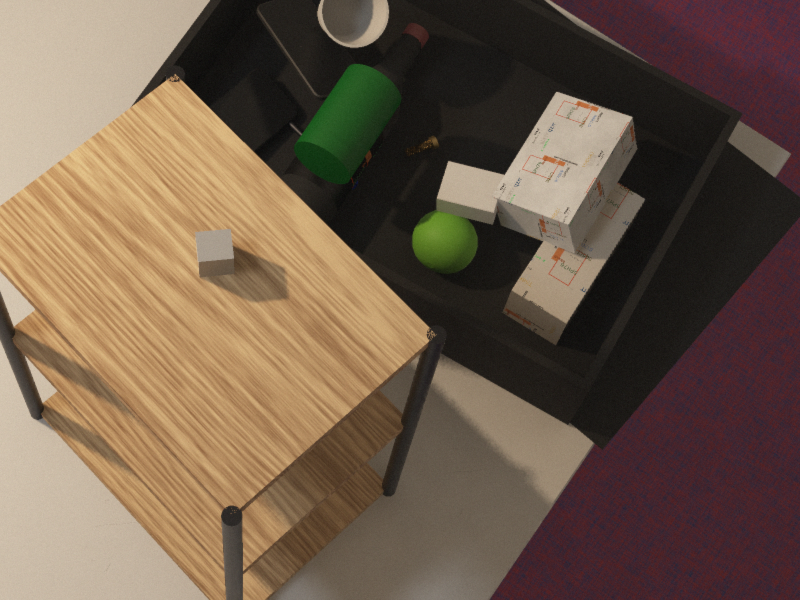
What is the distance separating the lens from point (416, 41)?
1929 millimetres

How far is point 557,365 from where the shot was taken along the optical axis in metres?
1.721

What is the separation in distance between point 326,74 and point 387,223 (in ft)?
0.622

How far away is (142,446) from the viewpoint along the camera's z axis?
4.960 feet

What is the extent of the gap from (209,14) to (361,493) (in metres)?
0.579

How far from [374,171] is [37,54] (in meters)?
0.437

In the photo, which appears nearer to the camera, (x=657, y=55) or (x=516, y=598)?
(x=516, y=598)

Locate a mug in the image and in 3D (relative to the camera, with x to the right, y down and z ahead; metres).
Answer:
[348,124], at (-0.056, -0.191, 1.735)

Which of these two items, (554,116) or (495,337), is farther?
(554,116)

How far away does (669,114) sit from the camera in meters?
1.919

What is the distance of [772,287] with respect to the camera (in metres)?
2.799

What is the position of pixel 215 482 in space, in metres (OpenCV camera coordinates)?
(-0.146, 0.145, 1.262)

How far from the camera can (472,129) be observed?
1952 mm

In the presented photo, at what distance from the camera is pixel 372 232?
188.9cm

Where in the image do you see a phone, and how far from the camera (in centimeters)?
(306, 44), 187.2 centimeters

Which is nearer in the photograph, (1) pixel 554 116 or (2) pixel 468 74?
(1) pixel 554 116

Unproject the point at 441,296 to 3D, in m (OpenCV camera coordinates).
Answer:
(0.049, -0.004, 1.866)

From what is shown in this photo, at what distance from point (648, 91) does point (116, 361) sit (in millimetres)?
858

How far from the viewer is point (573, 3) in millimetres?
2982
